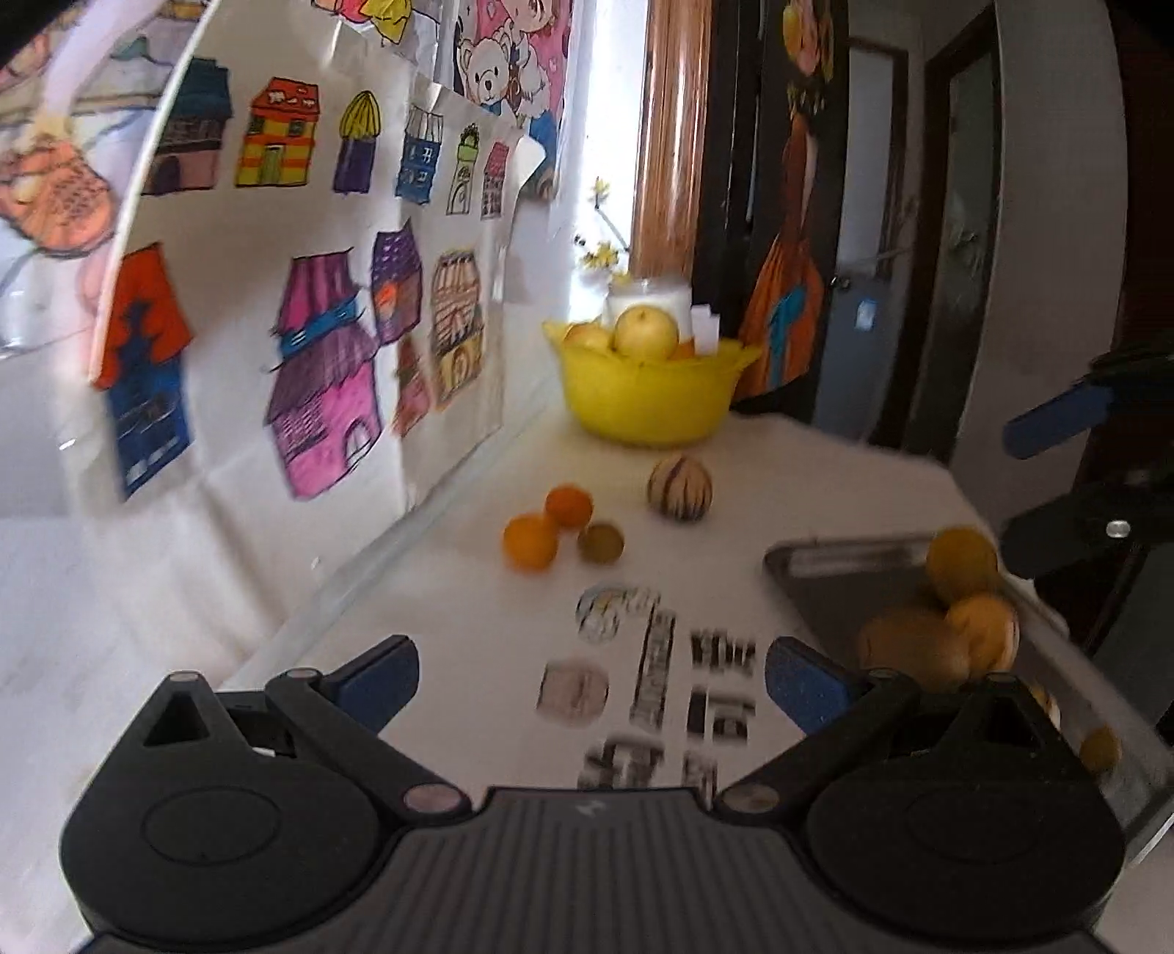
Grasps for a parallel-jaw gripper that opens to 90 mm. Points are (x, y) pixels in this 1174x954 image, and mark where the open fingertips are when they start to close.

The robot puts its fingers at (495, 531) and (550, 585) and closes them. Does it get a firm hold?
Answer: Yes

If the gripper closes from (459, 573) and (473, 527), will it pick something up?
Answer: No

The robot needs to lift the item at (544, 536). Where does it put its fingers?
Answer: [[481, 534], [585, 570]]

